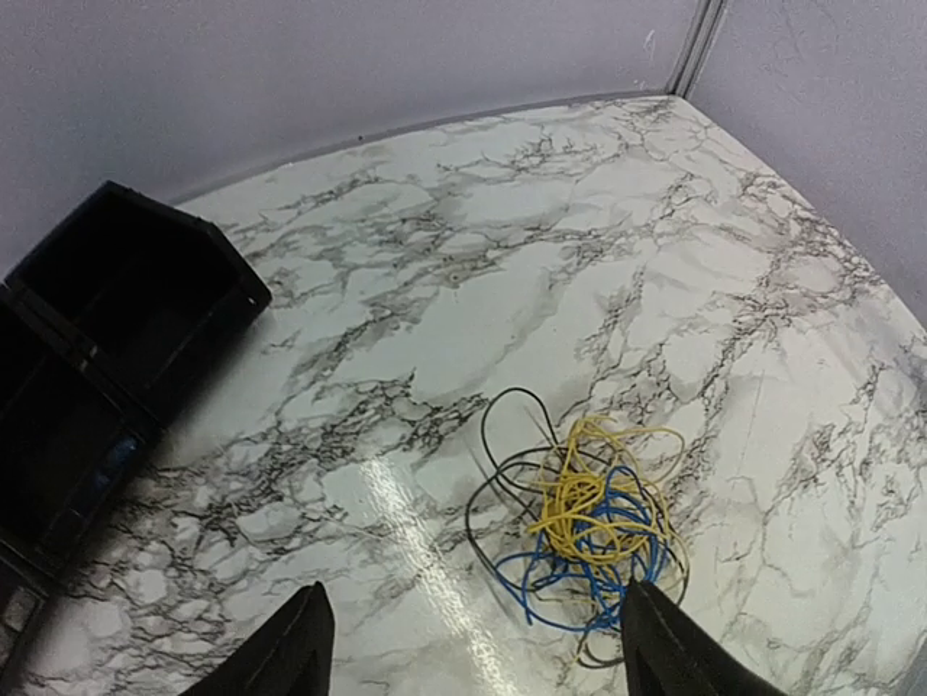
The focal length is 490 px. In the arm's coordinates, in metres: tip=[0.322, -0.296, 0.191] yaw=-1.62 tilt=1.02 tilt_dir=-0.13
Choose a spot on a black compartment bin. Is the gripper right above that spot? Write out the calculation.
Black compartment bin: at (139, 283)
Going straight down, the gripper lands at: (437, 632)
Offset right in the image ≈ -0.264 m
Offset up in the image ≈ 0.240 m
Image right, in the arm's axes = (cos(yaw), sin(yaw)) = (cos(-1.62), sin(-1.62)) = (-0.049, -0.999)
Image up, in the arm's axes = (-sin(yaw), cos(yaw)) = (0.999, -0.049)
Move = offset right × image right + offset up × image up = -0.264 × (-0.049, -0.999) + 0.240 × (0.999, -0.049) = (0.253, 0.252) m
New position = tip + move = (0.322, -0.296) + (0.253, 0.252) = (0.575, -0.044) m
Distance to move = √(0.253² + 0.252²) = 0.357 m
Lined up (within 0.02 m)? 0.357 ≥ 0.02, so no
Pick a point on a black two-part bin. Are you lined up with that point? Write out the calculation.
Black two-part bin: at (120, 311)
Going straight down, the gripper lands at: (437, 632)
Offset right in the image ≈ -0.272 m
Offset up in the image ≈ 0.212 m
Image right, in the arm's axes = (cos(yaw), sin(yaw)) = (cos(-1.62), sin(-1.62)) = (-0.049, -0.999)
Image up, in the arm's axes = (-sin(yaw), cos(yaw)) = (0.999, -0.049)
Move = offset right × image right + offset up × image up = -0.272 × (-0.049, -0.999) + 0.212 × (0.999, -0.049) = (0.225, 0.261) m
New position = tip + move = (0.322, -0.296) + (0.225, 0.261) = (0.547, -0.035) m
Distance to move = √(0.225² + 0.261²) = 0.345 m
Lined up (within 0.02 m)? 0.345 ≥ 0.02, so no
